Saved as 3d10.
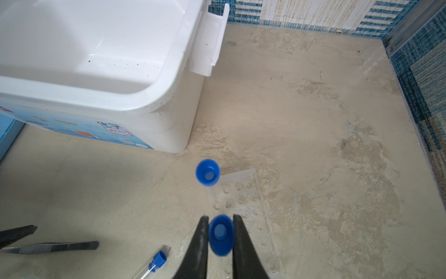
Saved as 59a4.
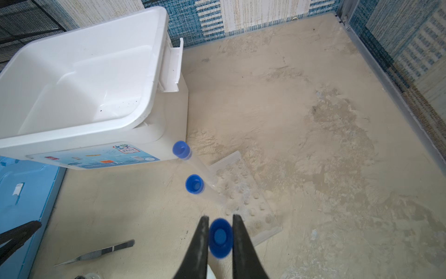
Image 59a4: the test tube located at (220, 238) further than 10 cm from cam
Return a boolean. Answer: False
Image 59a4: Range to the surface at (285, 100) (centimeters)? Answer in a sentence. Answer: The z-distance from the camera to the surface at (285, 100) is 34.9 cm.
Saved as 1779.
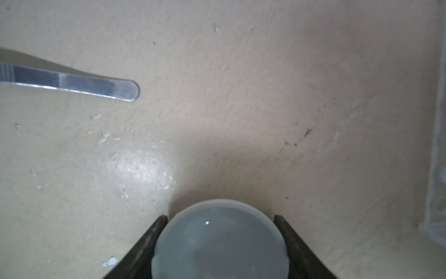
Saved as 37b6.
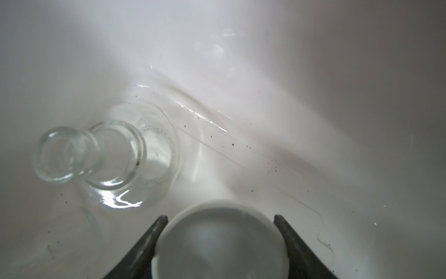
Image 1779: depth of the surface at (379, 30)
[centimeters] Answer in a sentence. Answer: Relative to the camera, the surface at (379, 30) sits at a depth of 8.6 cm.
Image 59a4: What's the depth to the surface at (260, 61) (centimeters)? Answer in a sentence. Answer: The surface at (260, 61) appears at a camera distance of 41.4 cm.
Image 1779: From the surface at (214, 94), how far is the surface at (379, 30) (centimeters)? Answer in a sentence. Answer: A string stretched from the surface at (214, 94) to the surface at (379, 30) would measure 9.5 cm.
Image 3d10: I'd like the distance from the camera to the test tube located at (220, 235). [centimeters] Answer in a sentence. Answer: From where the picture was taken, the test tube located at (220, 235) is about 7.6 cm away.
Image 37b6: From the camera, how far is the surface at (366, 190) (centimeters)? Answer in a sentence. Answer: The surface at (366, 190) has a depth from the camera of 14.5 cm.
